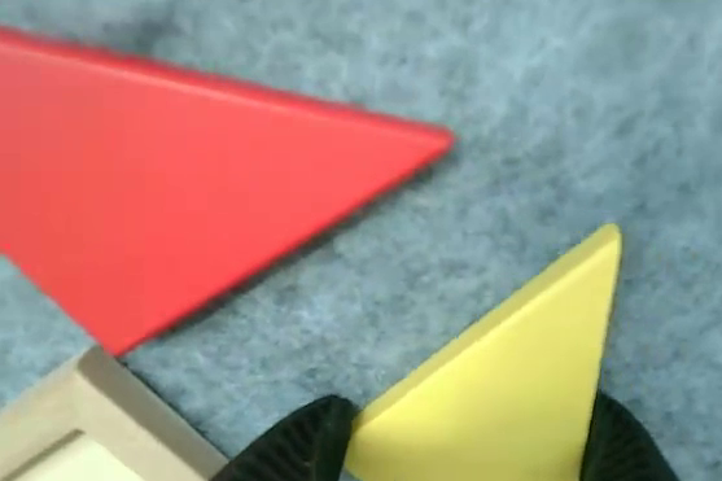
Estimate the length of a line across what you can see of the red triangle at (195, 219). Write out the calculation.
True span ≈ 3.9 cm
Opposite edges: (172, 323), (227, 80)
Apparent span = √((227 - 172)² + (323 - 80)²) = 249 px
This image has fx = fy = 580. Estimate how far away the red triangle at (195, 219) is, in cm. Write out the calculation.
Depth = focal length · true span / apparent span = 580 · 3.9 / 249 = 9.1 cm
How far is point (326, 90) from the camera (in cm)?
8.8
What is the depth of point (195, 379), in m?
0.112
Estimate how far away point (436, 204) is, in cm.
9.7
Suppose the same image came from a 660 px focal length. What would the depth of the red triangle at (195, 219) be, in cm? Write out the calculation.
Depth = focal length · true span / apparent span = 660 · 3.9 / 249 = 10.3 cm
